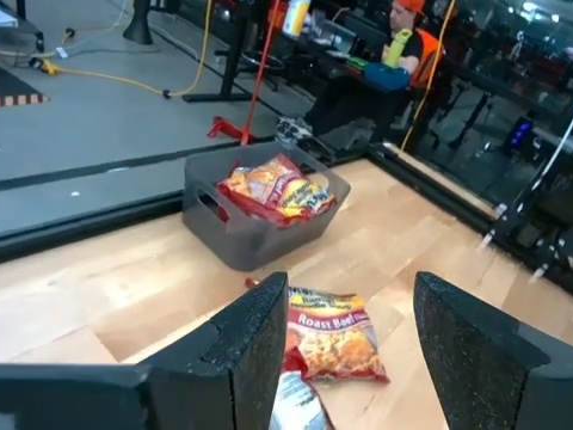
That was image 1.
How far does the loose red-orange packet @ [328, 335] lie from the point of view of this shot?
1.2 feet
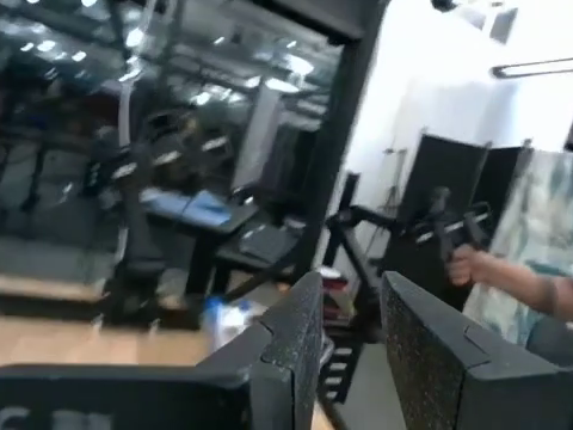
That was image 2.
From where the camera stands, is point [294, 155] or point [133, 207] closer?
point [133, 207]
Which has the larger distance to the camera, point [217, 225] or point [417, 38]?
point [417, 38]
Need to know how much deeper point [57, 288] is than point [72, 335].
0.5 feet
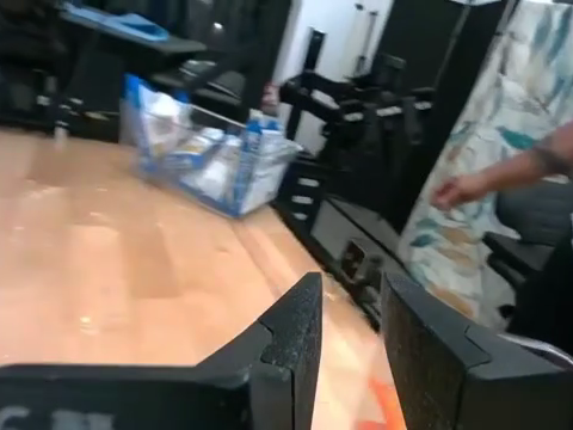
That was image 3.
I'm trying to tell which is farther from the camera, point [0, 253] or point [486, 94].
point [486, 94]
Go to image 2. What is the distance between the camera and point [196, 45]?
10.5 feet
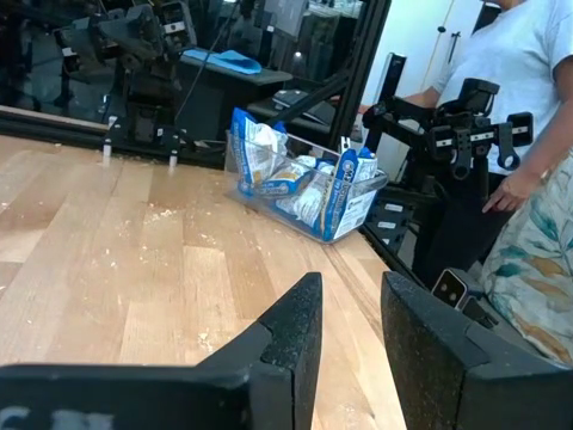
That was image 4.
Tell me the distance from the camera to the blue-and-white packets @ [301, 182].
1.9 feet
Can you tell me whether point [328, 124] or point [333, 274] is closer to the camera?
point [333, 274]
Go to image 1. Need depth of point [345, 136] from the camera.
9.6 feet
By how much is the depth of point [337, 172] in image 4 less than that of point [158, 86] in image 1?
7.9 feet
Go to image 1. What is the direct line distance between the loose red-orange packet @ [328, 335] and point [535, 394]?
1.1 feet
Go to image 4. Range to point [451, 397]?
0.2 feet
